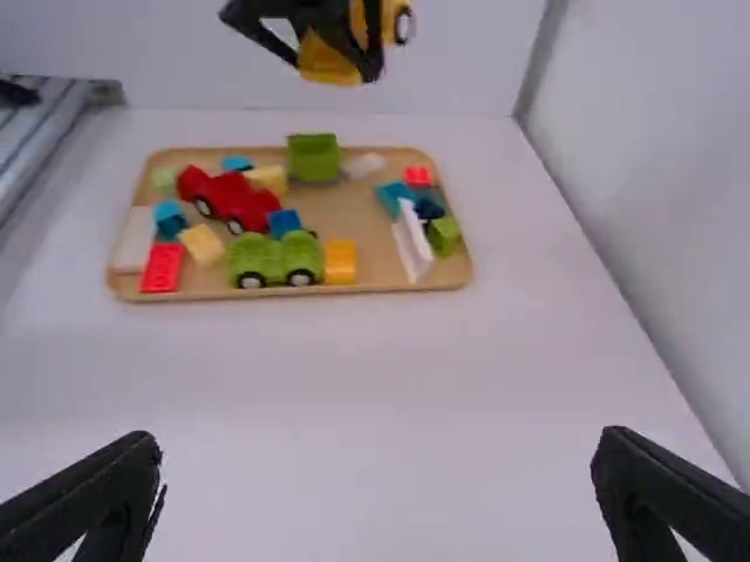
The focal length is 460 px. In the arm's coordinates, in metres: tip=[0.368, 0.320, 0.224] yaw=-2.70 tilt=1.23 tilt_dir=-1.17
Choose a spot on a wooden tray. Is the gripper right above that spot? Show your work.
Wooden tray: at (387, 279)
Where the gripper would land: below the image
Gap right in the image ≈ 0.034 m
Gap up in the image ≈ 0.309 m
Image right, in the arm's axes = (cos(yaw), sin(yaw)) = (cos(-2.70), sin(-2.70)) = (-0.904, -0.427)
Image up, in the arm's axes = (-sin(yaw), cos(yaw)) = (0.427, -0.904)
Move = gap right · image right + gap up · image up = 0.034 · (-0.904, -0.427) + 0.309 · (0.427, -0.904) = (0.101, -0.294) m
New position = tip + move = (0.368, 0.320) + (0.101, -0.294) = (0.469, 0.026) m
Length of the move = √(0.101² + (-0.294)²) = 0.311 m
Lined up (within 0.02 m)? 0.311 ≥ 0.02, so no
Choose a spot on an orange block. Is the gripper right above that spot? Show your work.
Orange block: at (340, 262)
Where the gripper would land: below the image
Gap right in the image ≈ -0.016 m
Gap up in the image ≈ 0.310 m
Image right, in the arm's axes = (cos(yaw), sin(yaw)) = (cos(-2.70), sin(-2.70)) = (-0.904, -0.427)
Image up, in the arm's axes = (-sin(yaw), cos(yaw)) = (0.427, -0.904)
Move = gap right · image right + gap up · image up = -0.016 · (-0.904, -0.427) + 0.310 · (0.427, -0.904) = (0.147, -0.273) m
New position = tip + move = (0.368, 0.320) + (0.147, -0.273) = (0.515, 0.047) m
Length of the move = √(0.147² + (-0.273)²) = 0.310 m
Lined up (within 0.02 m)? 0.310 ≥ 0.02, so no
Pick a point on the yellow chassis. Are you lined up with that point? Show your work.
Yellow chassis: at (331, 60)
Where the gripper would land: below the image
Gap right in the image ≈ -0.030 m
Gap up in the image ≈ 0.302 m
Image right, in the arm's axes = (cos(yaw), sin(yaw)) = (cos(-2.70), sin(-2.70)) = (-0.904, -0.427)
Image up, in the arm's axes = (-sin(yaw), cos(yaw)) = (0.427, -0.904)
Move = gap right · image right + gap up · image up = -0.030 · (-0.904, -0.427) + 0.302 · (0.427, -0.904) = (0.156, -0.260) m
New position = tip + move = (0.368, 0.320) + (0.156, -0.260) = (0.524, 0.060) m
Length of the move = √(0.156² + (-0.260)²) = 0.303 m
Lined up (within 0.02 m)? 0.303 ≥ 0.02, so no
